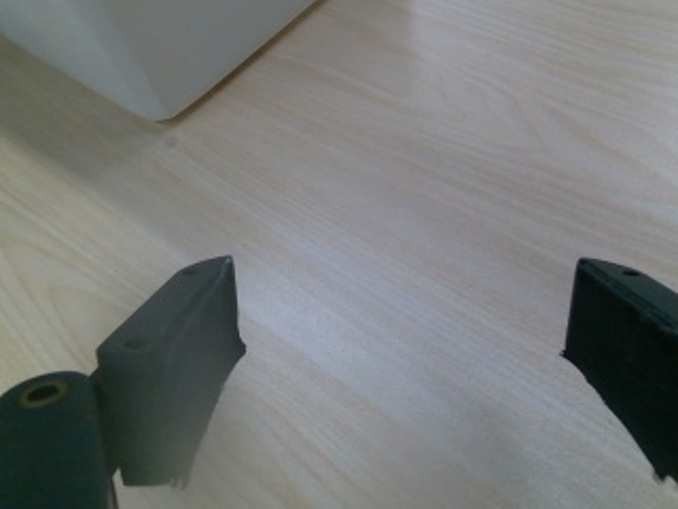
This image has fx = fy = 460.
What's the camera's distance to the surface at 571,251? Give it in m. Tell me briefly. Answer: The camera is separated from the surface at 571,251 by 0.167 m.
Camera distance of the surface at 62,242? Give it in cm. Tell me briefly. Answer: The surface at 62,242 lies at roughly 19.9 cm from the camera.
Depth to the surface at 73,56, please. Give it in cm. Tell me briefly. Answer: Along the camera's viewing axis, the surface at 73,56 is 21.9 cm out.
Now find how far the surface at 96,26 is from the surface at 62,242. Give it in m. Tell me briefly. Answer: The distance separating the surface at 62,242 and the surface at 96,26 is roughly 0.088 m.
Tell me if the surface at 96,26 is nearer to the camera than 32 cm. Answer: Yes
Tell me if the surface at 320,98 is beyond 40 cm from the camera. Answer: No
